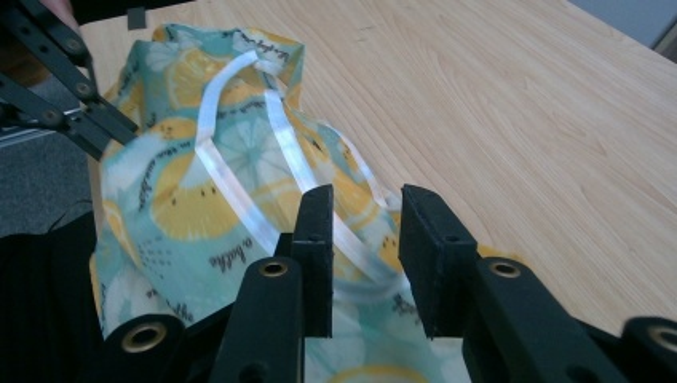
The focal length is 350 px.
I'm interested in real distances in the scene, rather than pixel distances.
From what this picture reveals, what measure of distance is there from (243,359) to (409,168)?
259mm

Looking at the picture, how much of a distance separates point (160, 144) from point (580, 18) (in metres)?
0.525

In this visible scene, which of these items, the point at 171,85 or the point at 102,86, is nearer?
the point at 171,85

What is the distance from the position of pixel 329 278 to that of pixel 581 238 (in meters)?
0.260

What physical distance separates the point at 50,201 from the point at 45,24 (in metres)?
1.058

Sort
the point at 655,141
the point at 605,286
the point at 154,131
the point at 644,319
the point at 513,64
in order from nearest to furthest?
the point at 644,319
the point at 154,131
the point at 605,286
the point at 655,141
the point at 513,64

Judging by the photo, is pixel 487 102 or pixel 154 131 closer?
pixel 154 131

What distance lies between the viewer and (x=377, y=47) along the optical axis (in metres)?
0.394

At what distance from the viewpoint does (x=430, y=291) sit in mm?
79

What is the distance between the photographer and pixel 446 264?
0.074 meters

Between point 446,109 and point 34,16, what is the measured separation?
0.304 metres

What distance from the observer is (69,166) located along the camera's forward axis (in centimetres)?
104.9

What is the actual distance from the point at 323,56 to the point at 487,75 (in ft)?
0.585

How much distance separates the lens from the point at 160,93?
0.181 meters

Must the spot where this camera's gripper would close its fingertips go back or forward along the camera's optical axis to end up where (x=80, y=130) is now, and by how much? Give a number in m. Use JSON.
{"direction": "forward", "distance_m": 0.061}

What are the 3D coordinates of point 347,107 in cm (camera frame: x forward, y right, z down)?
(33.5, 0.9, -8.0)

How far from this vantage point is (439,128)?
32.2cm

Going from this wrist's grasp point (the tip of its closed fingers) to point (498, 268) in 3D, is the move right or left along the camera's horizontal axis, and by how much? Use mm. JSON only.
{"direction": "right", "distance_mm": 24}

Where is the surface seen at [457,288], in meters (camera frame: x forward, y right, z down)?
(0.076, 0.026, 0.021)

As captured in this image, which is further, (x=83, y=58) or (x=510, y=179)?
(x=510, y=179)

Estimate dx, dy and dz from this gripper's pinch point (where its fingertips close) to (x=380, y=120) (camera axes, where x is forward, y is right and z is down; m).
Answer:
(0.214, 0.031, -0.073)

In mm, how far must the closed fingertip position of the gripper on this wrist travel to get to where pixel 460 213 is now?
178

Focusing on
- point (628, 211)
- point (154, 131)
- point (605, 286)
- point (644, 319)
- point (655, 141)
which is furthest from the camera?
point (655, 141)

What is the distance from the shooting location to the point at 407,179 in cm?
28.7

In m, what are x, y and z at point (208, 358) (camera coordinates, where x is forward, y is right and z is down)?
(0.062, -0.023, 0.030)

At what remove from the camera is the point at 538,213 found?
10.63 inches

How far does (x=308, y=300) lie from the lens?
0.076 m
